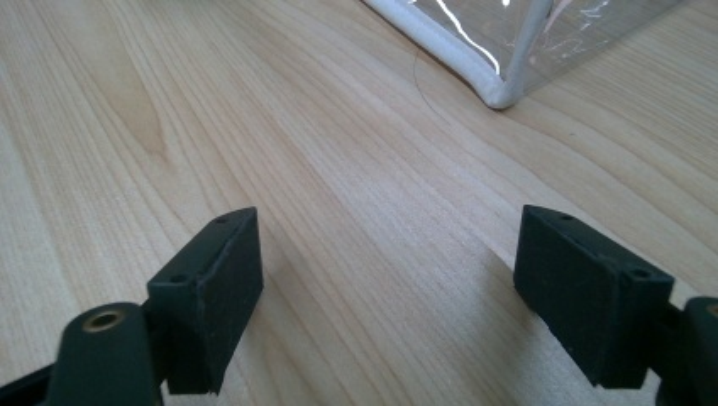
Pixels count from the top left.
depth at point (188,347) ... 6.0 centimetres
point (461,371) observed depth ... 9.2 centimetres
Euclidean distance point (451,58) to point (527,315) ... 9.7 centimetres
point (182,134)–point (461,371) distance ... 11.7 centimetres
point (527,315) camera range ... 9.9 centimetres
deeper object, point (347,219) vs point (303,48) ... point (303,48)
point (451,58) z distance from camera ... 14.2 centimetres
